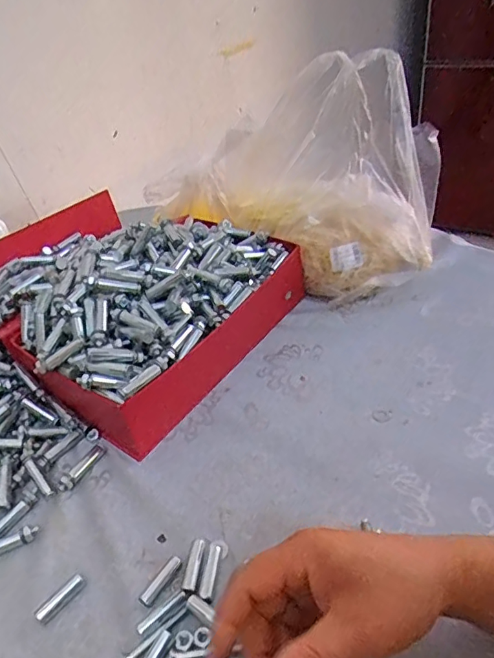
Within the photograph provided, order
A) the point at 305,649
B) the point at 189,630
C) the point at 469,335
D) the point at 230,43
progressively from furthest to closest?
1. the point at 230,43
2. the point at 469,335
3. the point at 189,630
4. the point at 305,649

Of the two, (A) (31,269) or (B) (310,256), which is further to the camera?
(A) (31,269)

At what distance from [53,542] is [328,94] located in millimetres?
563

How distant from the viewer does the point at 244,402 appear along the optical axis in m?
0.531

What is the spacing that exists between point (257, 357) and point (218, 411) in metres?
0.087

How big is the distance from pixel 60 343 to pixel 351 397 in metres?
0.296

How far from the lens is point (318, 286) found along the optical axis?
0.614 metres

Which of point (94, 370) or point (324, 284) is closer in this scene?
point (94, 370)

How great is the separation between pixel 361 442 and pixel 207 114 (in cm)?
87.3

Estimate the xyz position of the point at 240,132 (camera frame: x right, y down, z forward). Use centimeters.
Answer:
(-0.9, -24.7, 62.7)

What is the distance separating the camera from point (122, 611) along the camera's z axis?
375 mm

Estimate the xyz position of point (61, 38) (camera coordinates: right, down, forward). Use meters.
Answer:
(-0.296, -0.463, 0.795)

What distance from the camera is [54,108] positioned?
0.815 meters

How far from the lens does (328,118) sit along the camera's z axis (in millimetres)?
616

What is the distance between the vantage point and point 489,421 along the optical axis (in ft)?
1.545

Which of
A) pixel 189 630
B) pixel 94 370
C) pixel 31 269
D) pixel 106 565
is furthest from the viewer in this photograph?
pixel 31 269

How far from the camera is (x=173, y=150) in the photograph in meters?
1.060

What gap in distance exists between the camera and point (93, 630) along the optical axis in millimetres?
368

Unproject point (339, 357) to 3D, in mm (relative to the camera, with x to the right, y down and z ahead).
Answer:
(104, 32, 561)

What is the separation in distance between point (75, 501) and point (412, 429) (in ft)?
1.049

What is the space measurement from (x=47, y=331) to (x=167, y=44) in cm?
80.3

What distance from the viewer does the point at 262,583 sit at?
285 millimetres

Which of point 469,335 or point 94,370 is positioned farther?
point 469,335
